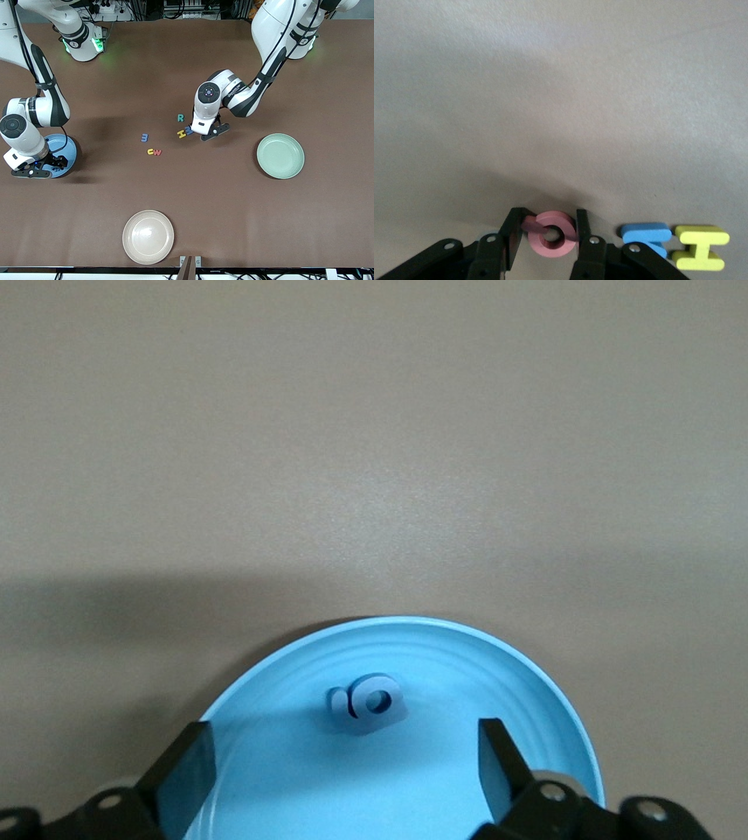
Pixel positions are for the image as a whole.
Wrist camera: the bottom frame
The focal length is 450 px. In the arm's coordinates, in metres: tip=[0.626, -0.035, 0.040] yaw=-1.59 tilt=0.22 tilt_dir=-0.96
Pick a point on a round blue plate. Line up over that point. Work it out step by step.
Round blue plate: at (525, 688)
Spot straight below the gripper: (337, 698)
Gap right in the picture ≈ 0.085 m
Gap up in the picture ≈ 0.001 m
Picture right, in the arm's axes = (cos(yaw), sin(yaw)) = (cos(-1.59), sin(-1.59)) = (-0.019, -1.000)
Picture up, in the arm's axes = (-sin(yaw), cos(yaw)) = (1.000, -0.019)
Move = gap right × picture right + gap up × picture up = 0.085 × (-0.019, -1.000) + 0.001 × (1.000, -0.019) = (-0.001, -0.085) m
New position = tip + move = (0.626, -0.035) + (-0.001, -0.085) = (0.625, -0.120) m
Length of the move = √((-0.001)² + (-0.085)²) = 0.085 m
Lined up to begin with (within 0.02 m)? 0.085 ≥ 0.02, so no
